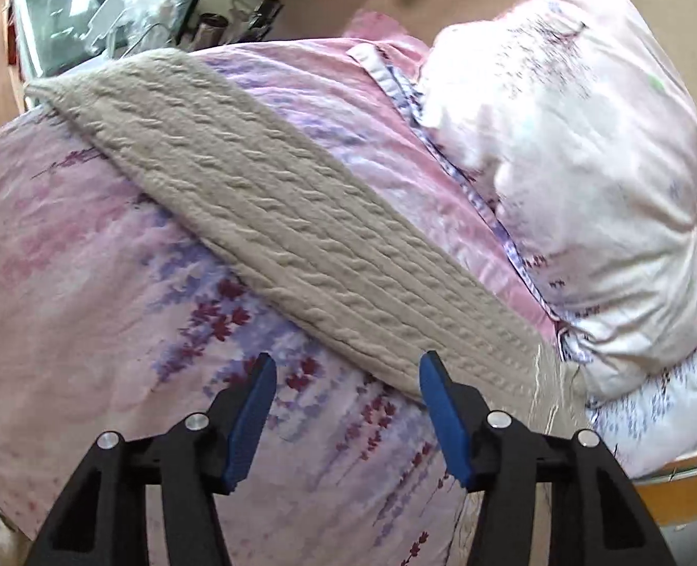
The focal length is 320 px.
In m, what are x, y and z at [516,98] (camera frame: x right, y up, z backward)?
(0.147, 0.162, -0.218)

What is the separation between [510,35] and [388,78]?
136 millimetres

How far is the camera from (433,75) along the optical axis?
10.41 inches

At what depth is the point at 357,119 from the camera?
0.228 m

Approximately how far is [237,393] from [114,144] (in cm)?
12.2

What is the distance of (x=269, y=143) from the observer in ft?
0.527

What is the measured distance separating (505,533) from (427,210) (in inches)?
9.30

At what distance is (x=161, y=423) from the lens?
0.098 m

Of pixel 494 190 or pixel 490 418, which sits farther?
pixel 494 190

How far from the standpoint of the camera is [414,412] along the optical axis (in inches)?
6.94

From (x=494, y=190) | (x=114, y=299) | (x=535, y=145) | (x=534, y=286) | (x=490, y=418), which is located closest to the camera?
(x=490, y=418)

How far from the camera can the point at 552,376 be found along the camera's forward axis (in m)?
0.312

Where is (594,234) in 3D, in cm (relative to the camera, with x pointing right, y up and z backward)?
(23.5, 4.6, -23.6)

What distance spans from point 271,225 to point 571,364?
1.353 feet

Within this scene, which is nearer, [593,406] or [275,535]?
[275,535]

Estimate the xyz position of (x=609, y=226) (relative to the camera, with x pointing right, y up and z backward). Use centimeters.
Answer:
(24.9, 5.4, -22.7)

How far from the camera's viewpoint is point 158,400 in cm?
10.0

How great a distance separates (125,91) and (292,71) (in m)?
0.129

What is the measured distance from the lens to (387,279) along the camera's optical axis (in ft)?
0.618

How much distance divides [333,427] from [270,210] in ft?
0.360

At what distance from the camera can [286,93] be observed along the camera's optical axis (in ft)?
0.622

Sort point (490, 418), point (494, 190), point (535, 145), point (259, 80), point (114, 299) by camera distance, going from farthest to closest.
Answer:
point (494, 190)
point (535, 145)
point (259, 80)
point (114, 299)
point (490, 418)
